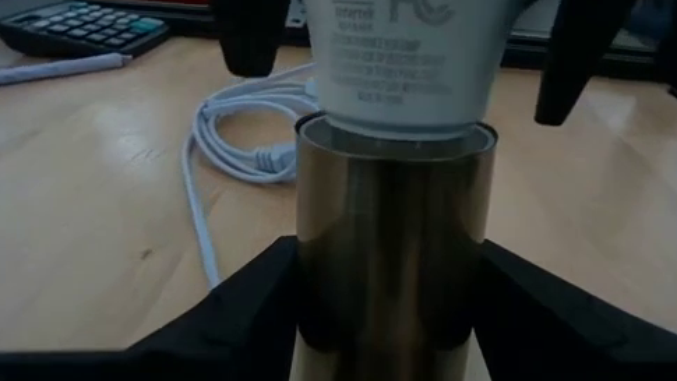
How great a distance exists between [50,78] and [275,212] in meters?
0.265

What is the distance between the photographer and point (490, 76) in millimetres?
76

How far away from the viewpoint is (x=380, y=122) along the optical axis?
75mm

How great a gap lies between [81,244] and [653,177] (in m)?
0.321

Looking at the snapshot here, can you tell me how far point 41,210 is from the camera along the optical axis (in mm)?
212

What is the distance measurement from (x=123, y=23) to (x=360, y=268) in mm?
468

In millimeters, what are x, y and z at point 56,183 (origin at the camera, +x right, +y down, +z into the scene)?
(-145, -4, 232)

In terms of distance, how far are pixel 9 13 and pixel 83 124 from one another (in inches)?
8.38

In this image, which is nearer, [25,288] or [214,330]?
[214,330]

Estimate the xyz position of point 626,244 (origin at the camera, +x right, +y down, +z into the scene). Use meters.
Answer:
(0.139, 0.026, 0.216)

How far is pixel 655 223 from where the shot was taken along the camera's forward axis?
23.3cm

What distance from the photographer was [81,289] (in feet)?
0.561

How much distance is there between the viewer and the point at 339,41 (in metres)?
0.071

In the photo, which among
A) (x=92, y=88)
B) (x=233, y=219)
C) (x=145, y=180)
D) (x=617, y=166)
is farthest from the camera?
(x=92, y=88)

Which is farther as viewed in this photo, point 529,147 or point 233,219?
point 529,147

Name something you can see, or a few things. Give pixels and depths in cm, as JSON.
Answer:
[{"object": "shiny metal socket tube", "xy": [392, 290], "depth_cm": 8.2}, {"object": "lightbulb", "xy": [404, 23], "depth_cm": 6.6}]

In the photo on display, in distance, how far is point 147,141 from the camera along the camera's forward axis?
27.9 cm

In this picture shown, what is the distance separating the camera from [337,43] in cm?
7.2
